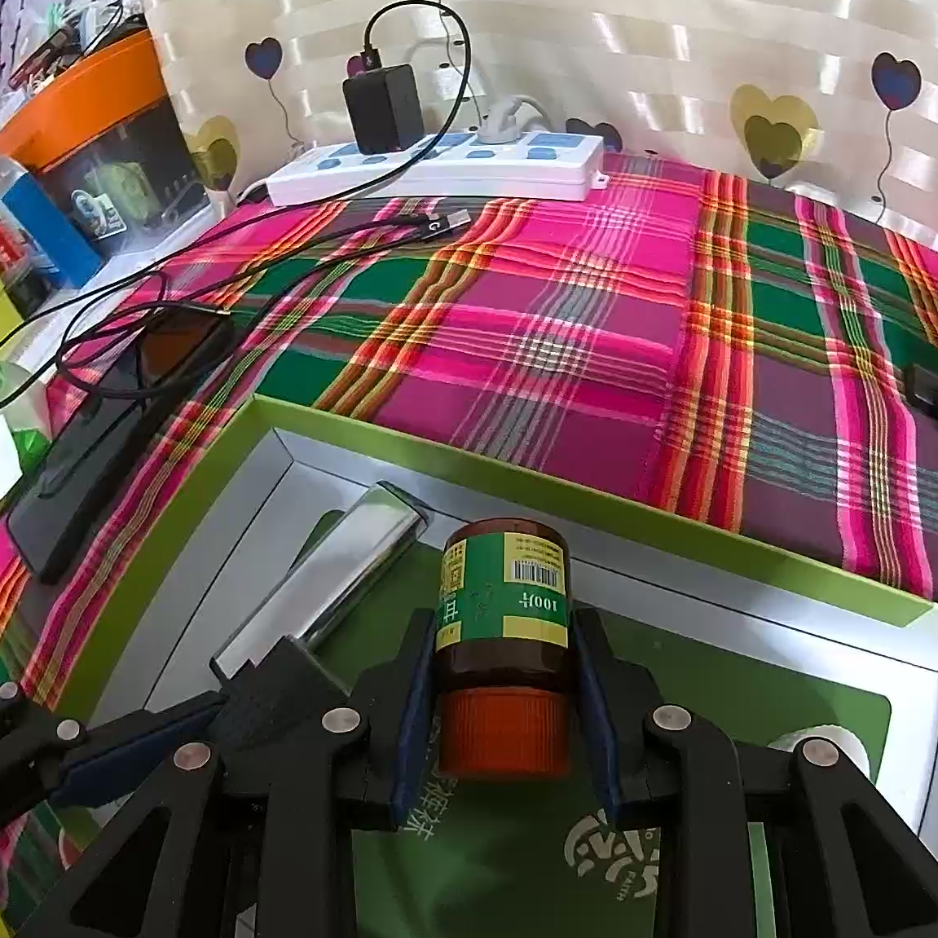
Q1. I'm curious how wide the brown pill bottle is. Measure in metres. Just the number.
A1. 0.027

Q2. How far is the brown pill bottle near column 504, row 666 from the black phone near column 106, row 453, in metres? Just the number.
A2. 0.208

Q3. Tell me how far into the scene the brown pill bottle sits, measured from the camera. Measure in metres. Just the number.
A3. 0.094

